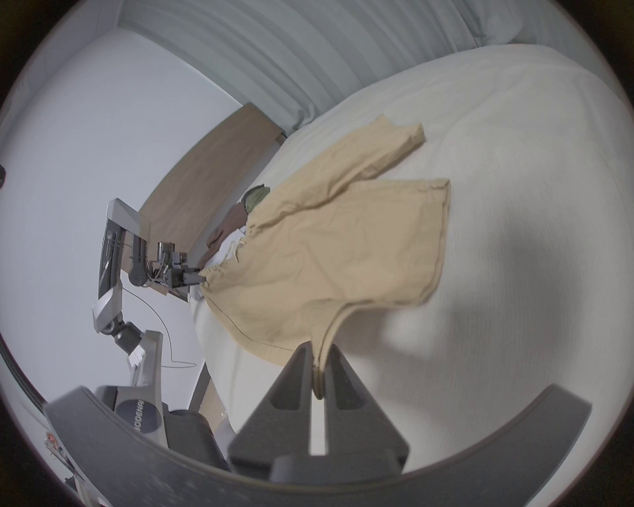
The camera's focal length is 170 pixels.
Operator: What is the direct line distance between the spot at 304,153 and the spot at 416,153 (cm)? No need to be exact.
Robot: About 51 cm apart.
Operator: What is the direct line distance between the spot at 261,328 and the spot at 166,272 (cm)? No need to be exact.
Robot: About 39 cm apart.
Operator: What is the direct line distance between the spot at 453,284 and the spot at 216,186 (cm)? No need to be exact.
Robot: About 124 cm apart.
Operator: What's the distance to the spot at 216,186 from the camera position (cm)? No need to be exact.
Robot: Roughly 98 cm.
